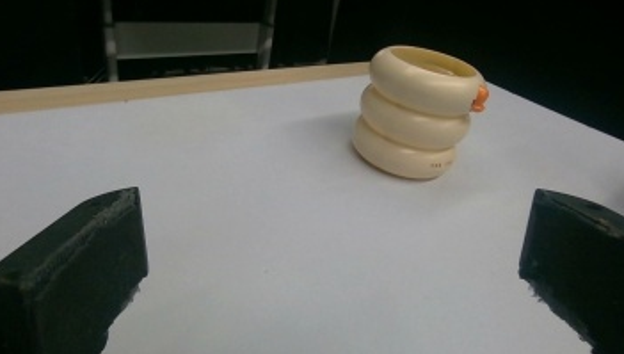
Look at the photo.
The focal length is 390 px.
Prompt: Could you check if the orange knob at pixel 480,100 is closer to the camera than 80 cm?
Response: Yep.

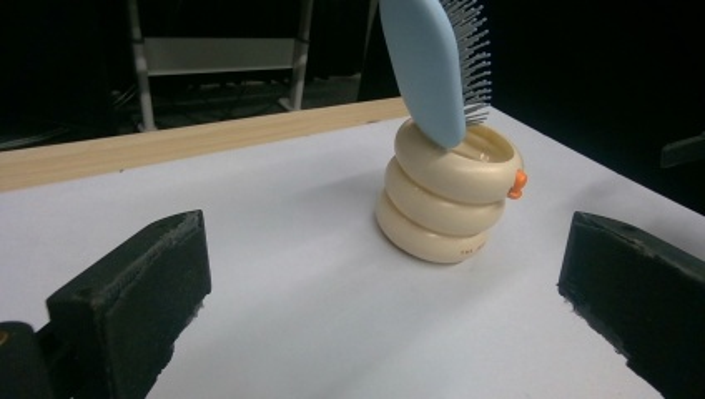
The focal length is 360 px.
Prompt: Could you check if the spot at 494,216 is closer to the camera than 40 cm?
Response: Yep.

